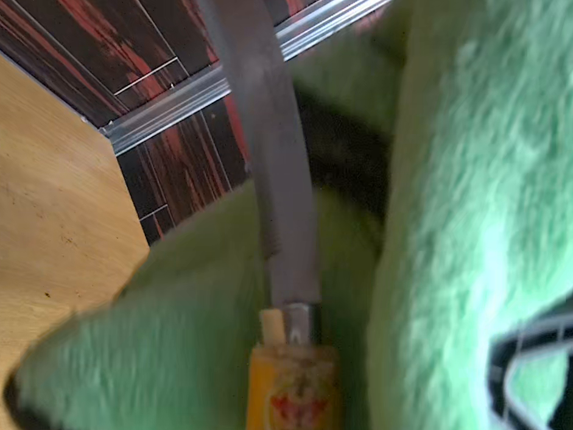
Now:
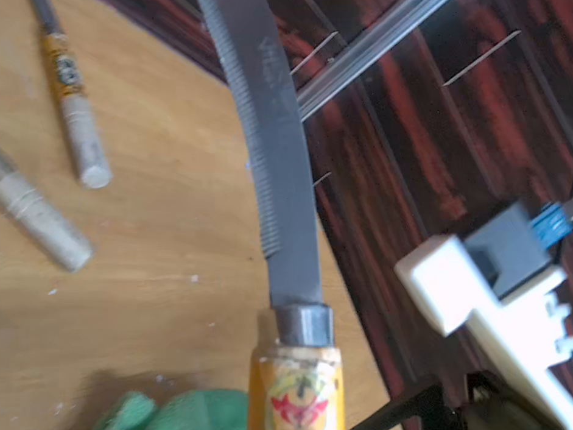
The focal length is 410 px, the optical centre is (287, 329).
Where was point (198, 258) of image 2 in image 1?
out of view
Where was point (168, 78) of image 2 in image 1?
out of view
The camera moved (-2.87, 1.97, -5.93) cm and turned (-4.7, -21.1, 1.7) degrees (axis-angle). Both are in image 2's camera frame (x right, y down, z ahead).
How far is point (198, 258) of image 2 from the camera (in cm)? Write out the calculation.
Match in image 1: out of view, so can't triangulate
Depth ≈ 40.9 cm
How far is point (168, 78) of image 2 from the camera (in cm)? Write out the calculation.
Match in image 1: out of view, so can't triangulate
Depth ≈ 48.9 cm
